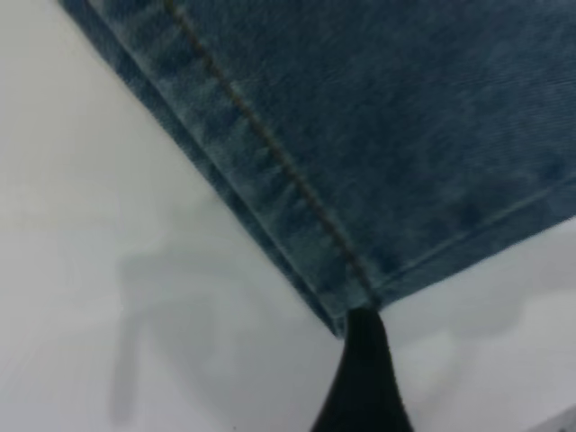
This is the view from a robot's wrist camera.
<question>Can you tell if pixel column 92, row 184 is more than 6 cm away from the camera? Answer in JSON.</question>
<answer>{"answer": true}</answer>
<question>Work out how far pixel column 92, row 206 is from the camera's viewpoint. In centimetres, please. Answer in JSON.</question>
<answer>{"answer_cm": 15.6}</answer>
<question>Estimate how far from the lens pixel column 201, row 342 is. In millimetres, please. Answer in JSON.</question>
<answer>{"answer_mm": 168}</answer>
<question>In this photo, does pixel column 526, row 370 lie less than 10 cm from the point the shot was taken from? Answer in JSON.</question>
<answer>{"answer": false}</answer>
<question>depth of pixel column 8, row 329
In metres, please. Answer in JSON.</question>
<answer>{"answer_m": 0.165}</answer>
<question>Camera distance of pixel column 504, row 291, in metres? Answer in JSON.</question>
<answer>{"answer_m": 0.167}</answer>
